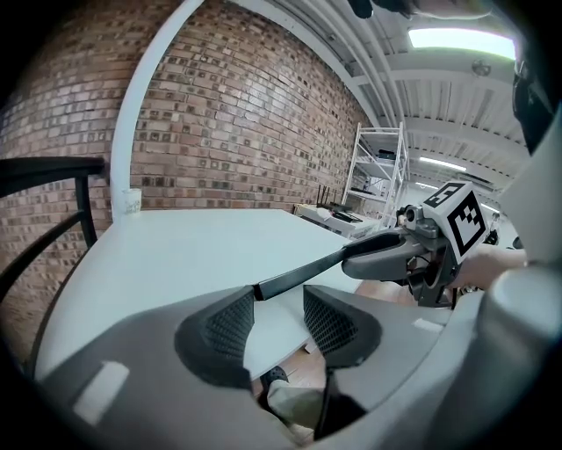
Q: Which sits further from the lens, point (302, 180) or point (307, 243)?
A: point (302, 180)
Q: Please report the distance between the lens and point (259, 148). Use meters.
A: ~0.88 meters
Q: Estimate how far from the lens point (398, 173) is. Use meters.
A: ~1.53 meters
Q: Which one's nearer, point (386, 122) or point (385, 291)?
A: point (385, 291)
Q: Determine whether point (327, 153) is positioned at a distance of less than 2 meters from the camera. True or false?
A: true
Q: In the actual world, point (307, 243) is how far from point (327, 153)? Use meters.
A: ~1.37 meters
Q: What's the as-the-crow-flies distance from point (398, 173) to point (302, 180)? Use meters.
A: ~1.57 meters
